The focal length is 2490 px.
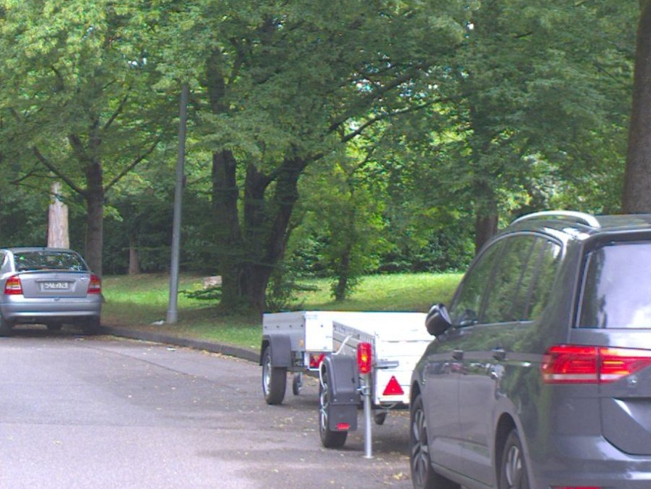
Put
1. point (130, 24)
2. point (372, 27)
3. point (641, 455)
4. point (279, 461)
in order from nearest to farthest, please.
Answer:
point (641, 455)
point (279, 461)
point (130, 24)
point (372, 27)

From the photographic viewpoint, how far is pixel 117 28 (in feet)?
116

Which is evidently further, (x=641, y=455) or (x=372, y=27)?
(x=372, y=27)

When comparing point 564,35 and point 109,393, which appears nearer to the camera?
point 109,393

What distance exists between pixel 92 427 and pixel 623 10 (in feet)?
61.6

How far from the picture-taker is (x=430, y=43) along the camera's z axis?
36876mm

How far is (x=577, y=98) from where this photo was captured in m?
35.8

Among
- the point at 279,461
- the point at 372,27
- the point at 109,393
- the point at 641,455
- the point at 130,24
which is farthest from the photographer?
the point at 372,27

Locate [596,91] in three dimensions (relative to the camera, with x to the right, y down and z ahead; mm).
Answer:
(3889, -2191, 35921)

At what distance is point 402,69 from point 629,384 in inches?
1120

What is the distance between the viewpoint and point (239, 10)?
36103 millimetres

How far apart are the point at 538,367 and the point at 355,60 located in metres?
26.0

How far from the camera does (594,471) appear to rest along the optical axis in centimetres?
1091

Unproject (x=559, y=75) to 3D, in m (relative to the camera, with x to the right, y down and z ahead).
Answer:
(3.48, -2.51, 37.19)

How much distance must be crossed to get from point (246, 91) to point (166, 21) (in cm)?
491

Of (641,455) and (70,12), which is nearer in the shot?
(641,455)

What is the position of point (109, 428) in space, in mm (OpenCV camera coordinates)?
(-1720, 1447, 19722)

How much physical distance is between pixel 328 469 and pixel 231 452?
140 cm

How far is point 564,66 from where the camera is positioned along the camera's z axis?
35.8 meters

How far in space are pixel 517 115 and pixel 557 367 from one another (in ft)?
82.2

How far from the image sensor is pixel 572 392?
36.5 ft

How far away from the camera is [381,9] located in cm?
3453

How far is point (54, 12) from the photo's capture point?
35944mm
